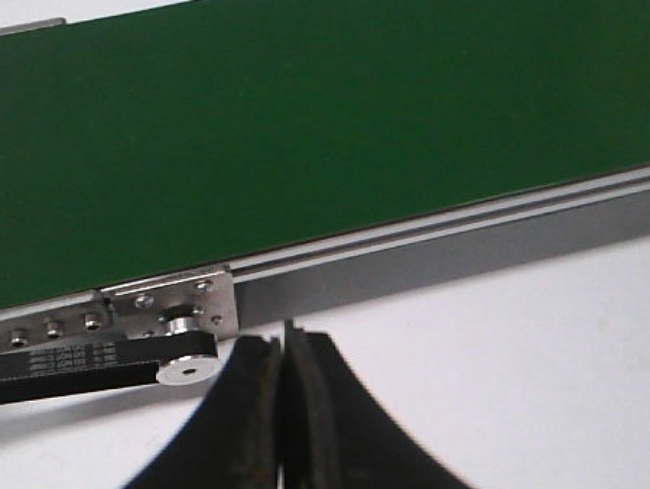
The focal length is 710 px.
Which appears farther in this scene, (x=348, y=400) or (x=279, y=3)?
(x=279, y=3)

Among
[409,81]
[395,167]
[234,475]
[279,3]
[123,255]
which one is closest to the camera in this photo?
[234,475]

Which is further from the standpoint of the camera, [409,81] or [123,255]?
[409,81]

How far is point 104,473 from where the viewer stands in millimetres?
312

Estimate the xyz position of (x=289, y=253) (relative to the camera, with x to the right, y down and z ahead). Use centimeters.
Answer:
(-1.5, 0.4, 29.2)

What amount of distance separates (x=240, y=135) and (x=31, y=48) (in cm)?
11.8

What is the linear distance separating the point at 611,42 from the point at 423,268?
13.9 centimetres

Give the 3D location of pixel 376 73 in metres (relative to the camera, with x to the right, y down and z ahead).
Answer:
(0.024, -0.081, 0.336)

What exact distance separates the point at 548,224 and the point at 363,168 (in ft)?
0.39

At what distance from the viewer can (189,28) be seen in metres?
0.35

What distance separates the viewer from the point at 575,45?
1.134ft

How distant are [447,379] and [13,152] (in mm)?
223

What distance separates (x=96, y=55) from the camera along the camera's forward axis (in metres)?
0.34

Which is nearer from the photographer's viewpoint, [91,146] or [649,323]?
[91,146]

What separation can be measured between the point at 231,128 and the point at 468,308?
0.14 m

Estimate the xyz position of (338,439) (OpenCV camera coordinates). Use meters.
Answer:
(0.002, 0.023, 0.084)

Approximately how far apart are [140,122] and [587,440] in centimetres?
24.4

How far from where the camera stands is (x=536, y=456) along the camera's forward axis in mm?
320

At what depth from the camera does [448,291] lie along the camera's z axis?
1.173 feet

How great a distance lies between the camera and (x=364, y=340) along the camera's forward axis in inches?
13.54

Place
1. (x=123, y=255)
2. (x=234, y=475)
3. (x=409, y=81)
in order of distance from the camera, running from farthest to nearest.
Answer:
(x=409, y=81), (x=123, y=255), (x=234, y=475)

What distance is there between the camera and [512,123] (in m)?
0.32

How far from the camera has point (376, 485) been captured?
0.07 m
